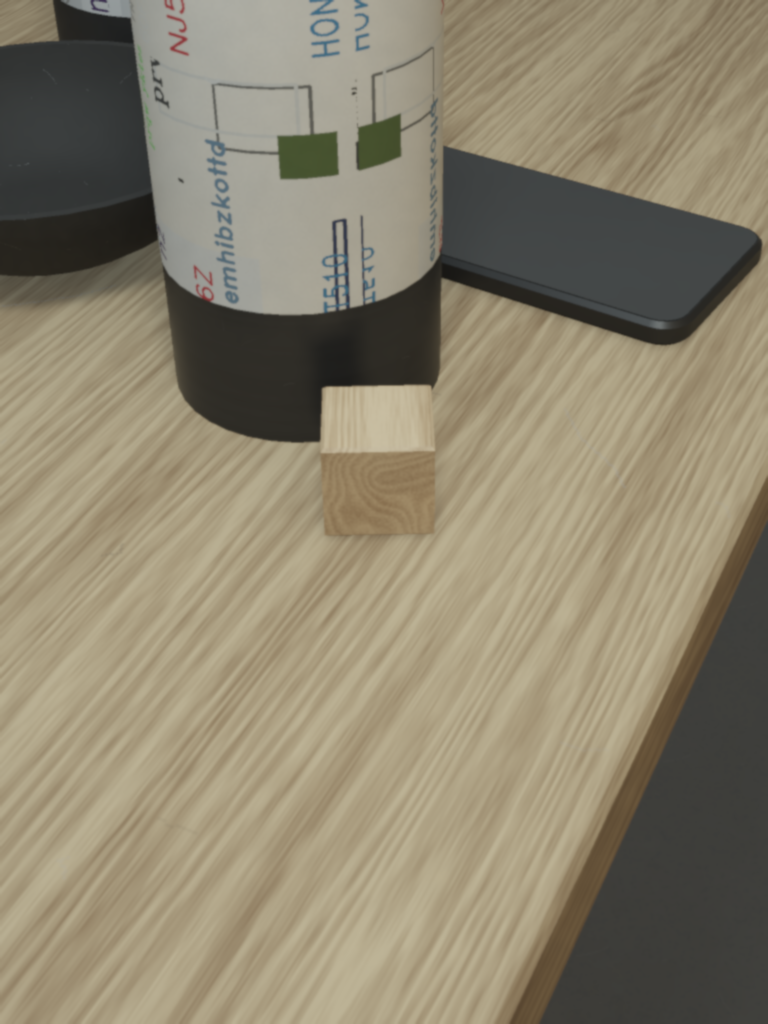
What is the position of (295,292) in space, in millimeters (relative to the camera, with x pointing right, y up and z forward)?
(-22, 55, 368)

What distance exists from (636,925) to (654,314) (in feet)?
3.291

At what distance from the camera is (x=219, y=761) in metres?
0.310

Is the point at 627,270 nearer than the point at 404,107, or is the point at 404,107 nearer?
the point at 404,107

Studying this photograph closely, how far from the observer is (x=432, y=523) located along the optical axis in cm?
36.3

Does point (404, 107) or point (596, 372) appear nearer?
point (404, 107)

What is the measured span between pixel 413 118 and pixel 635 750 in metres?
0.158

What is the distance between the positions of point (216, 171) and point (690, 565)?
0.483ft

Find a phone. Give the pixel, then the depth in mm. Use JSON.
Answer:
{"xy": [587, 249], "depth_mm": 459}

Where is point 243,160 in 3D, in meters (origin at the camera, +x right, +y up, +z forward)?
(-0.033, 0.082, 0.347)

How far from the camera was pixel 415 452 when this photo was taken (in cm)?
34.9

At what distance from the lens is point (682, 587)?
1.146 feet

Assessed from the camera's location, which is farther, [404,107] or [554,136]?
[554,136]

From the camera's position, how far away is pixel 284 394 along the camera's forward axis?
387 mm

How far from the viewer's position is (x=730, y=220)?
1.607 feet

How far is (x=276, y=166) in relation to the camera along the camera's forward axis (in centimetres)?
34.6

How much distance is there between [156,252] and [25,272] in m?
0.049

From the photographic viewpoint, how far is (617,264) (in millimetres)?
452
